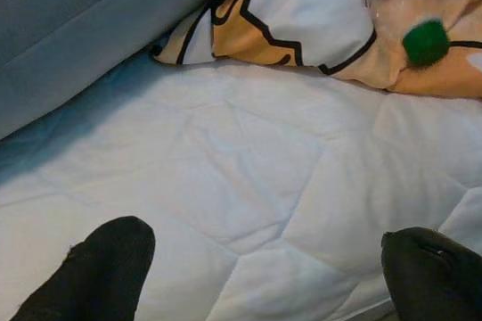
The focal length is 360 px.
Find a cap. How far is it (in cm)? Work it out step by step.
Pixel: (428, 42)
Edges: (419, 24), (432, 64)
Size in pixels = √((432 - 419)² + (64 - 24)²) = 42 px
Real size ≈ 3.1 cm
Depth = focal length · real size / size in pixels = 360 · 3.1 / 42 = 26.6 cm
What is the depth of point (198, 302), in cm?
27.6
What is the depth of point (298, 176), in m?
0.278
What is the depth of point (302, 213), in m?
0.276
